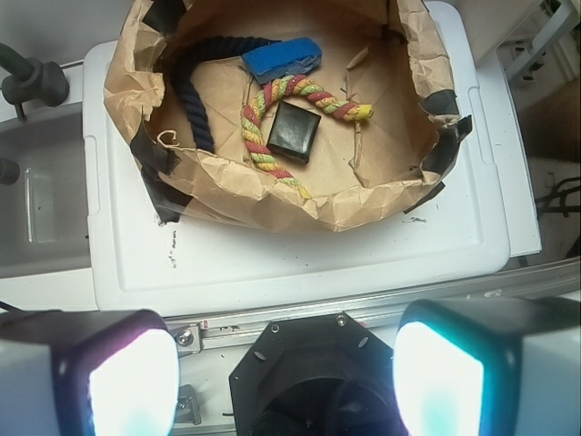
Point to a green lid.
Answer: The camera can't see the green lid from here.
Work out how far the surface at (217, 89) is from the surface at (63, 140). Roughly is fine.
Answer: roughly 177 millimeters
Where in the image can you see a white plastic lid?
Answer: (300, 259)
